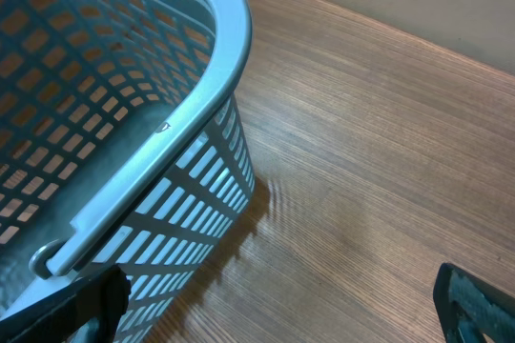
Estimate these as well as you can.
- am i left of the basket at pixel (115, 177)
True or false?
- false
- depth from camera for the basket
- 5.7 in
